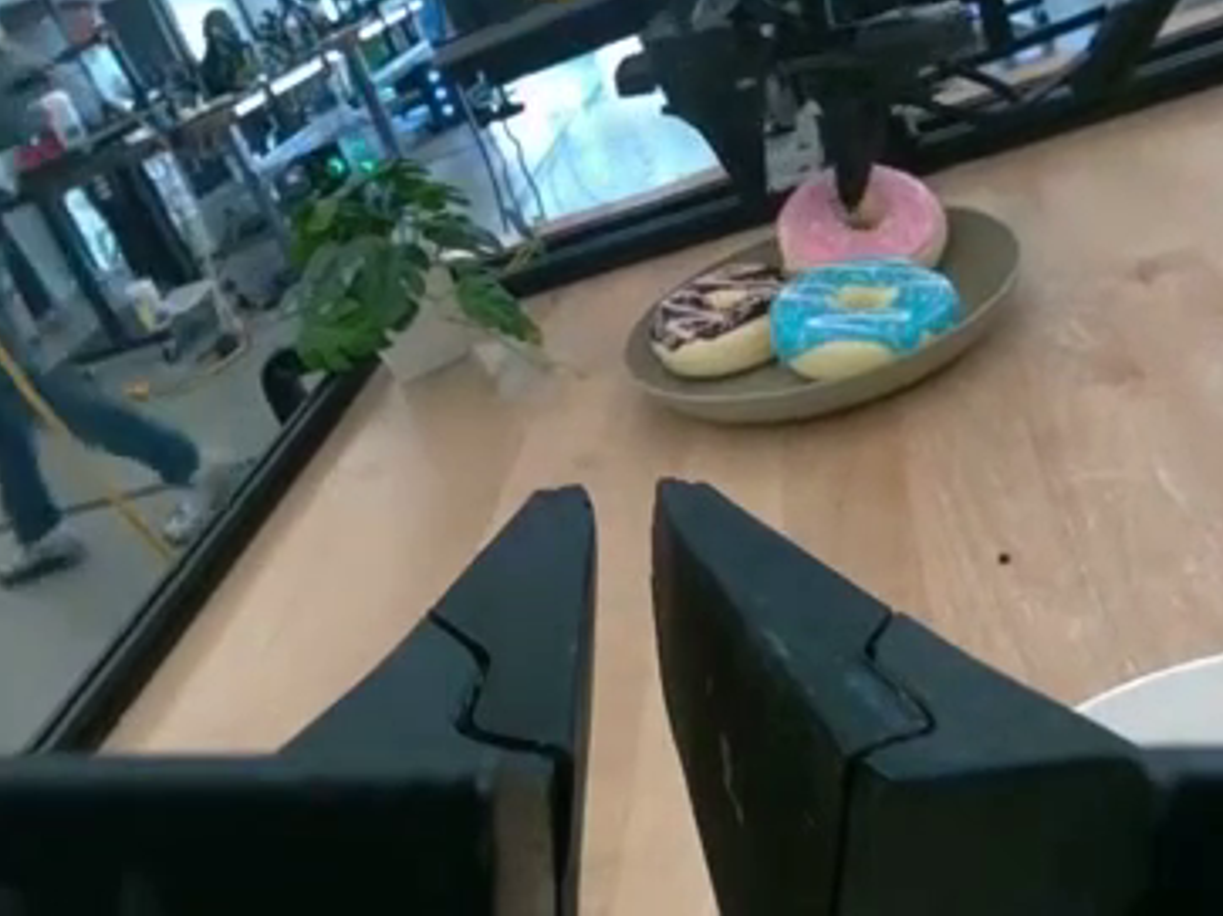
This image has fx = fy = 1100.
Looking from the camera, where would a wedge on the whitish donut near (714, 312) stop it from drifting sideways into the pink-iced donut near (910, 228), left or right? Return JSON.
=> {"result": "right"}
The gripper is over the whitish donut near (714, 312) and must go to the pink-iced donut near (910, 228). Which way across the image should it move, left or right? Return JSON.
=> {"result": "right"}
